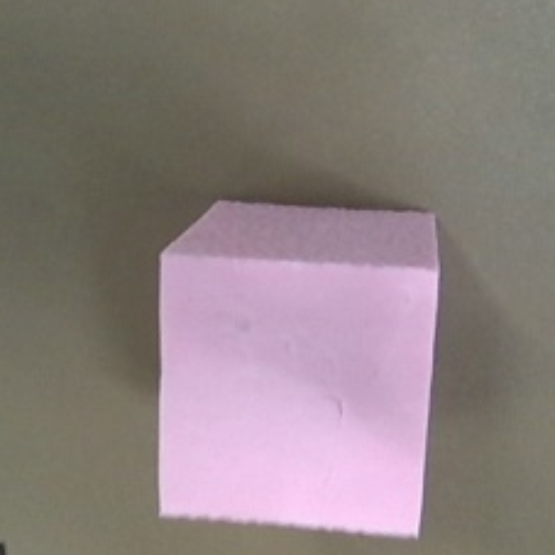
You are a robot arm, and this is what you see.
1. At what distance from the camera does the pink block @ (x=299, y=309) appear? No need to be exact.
around 20 centimetres
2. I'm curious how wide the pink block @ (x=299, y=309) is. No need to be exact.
around 6 centimetres
